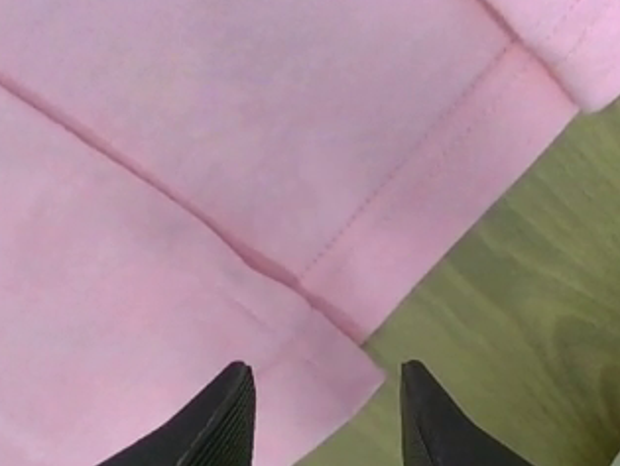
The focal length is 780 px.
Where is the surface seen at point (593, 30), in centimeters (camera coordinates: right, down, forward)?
(6.0, -4.3, 16.3)

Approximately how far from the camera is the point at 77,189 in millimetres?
176

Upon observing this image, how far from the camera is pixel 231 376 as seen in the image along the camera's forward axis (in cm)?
13.8

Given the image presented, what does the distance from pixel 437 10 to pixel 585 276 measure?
0.256 feet

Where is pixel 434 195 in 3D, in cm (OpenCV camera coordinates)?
(2.9, -0.9, 18.3)

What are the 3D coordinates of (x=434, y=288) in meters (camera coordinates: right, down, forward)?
(0.031, 0.014, 0.193)

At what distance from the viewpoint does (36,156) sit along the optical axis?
0.565 ft

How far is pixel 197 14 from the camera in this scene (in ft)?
0.537

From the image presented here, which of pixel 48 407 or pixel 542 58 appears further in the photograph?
pixel 48 407

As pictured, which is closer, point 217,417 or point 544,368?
point 217,417

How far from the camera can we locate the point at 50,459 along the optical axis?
0.667 ft

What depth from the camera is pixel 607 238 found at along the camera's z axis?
192mm

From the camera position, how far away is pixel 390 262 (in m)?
0.188

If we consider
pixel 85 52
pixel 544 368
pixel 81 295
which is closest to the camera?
pixel 85 52

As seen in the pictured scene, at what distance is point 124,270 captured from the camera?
0.184m

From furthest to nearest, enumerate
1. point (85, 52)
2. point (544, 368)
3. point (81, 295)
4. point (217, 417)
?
point (544, 368), point (81, 295), point (85, 52), point (217, 417)

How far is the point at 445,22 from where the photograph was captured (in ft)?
0.553

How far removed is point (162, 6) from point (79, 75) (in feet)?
0.074

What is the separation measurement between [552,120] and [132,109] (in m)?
0.094

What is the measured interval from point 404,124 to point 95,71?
2.65 inches

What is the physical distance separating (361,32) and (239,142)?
1.40 inches

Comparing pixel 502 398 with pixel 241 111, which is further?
pixel 502 398

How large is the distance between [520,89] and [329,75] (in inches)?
1.70
